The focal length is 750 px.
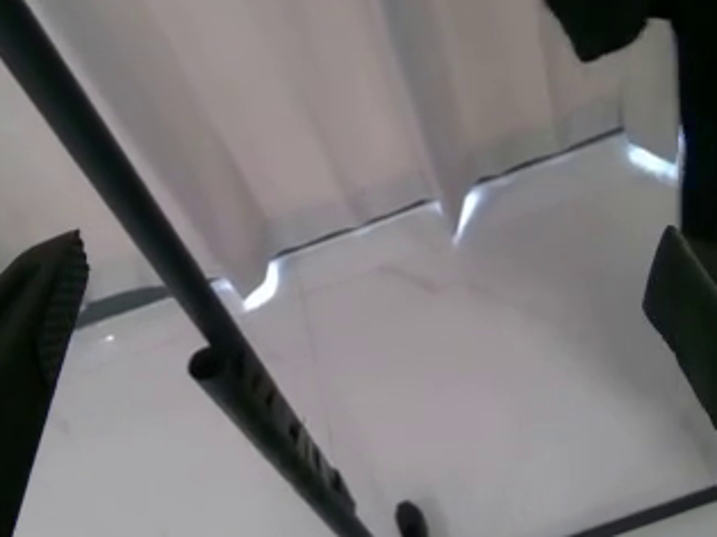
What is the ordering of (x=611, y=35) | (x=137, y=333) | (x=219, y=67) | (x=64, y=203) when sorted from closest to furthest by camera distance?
(x=611, y=35) < (x=219, y=67) < (x=64, y=203) < (x=137, y=333)

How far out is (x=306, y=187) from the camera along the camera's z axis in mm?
1384

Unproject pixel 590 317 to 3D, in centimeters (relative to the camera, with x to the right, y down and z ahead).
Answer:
(37.9, 8.1, 124.4)

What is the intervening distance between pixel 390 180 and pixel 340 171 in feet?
0.345

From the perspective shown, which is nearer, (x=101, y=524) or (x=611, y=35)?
(x=611, y=35)

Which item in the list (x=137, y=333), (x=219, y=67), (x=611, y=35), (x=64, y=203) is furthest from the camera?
(x=137, y=333)

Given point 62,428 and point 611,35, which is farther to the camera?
point 62,428

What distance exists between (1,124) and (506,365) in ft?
2.946

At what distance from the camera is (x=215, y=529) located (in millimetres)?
1183

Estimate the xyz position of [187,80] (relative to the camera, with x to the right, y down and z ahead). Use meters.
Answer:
(-0.268, -0.294, 1.150)

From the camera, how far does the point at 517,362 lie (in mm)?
1226

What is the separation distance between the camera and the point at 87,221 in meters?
1.328

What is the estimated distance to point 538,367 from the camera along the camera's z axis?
1213 mm

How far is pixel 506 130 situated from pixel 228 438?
2.473 feet

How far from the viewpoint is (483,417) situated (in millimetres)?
1184

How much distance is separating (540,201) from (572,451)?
0.501 m

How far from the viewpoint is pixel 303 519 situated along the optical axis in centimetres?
115.4

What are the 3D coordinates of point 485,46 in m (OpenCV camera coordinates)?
(0.208, -0.363, 1.235)

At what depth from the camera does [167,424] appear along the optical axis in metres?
1.334

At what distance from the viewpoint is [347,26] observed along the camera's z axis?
3.734 feet

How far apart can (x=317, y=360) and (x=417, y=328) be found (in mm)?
188

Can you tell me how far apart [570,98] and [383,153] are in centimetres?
35.1

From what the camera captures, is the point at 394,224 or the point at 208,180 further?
the point at 394,224
